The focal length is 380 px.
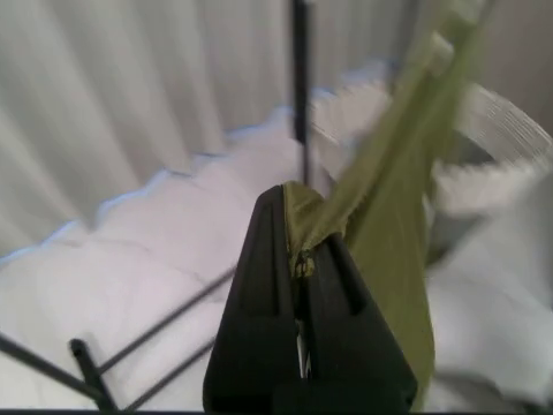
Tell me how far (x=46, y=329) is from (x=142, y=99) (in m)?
0.78

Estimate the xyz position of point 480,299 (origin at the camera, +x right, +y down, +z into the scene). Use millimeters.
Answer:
(564, 254, 1057)

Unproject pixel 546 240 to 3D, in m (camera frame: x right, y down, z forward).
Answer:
(0.816, 0.100, 1.166)

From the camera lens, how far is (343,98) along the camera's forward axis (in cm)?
97.8

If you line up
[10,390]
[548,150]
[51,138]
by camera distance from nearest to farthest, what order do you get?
[548,150] < [10,390] < [51,138]

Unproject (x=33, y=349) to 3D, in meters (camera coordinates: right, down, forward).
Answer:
(-0.707, 0.416, 1.027)

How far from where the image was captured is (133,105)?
4.020 ft

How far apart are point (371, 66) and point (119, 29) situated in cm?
122.1

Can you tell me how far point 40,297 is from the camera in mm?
1143

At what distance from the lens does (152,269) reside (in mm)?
1189

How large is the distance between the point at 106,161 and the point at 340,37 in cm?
105.4

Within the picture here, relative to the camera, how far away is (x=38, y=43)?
0.94 m

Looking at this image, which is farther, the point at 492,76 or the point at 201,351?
the point at 492,76

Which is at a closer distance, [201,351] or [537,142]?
[537,142]

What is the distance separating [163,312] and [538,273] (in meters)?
1.09

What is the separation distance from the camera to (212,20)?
47.74 inches

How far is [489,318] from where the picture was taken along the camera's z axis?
1019 mm

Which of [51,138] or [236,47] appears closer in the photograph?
[51,138]

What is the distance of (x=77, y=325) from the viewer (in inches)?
42.32

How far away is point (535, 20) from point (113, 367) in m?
1.65

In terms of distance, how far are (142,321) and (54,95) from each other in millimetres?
717

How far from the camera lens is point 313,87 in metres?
1.67

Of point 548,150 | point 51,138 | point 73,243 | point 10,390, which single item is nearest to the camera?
point 548,150
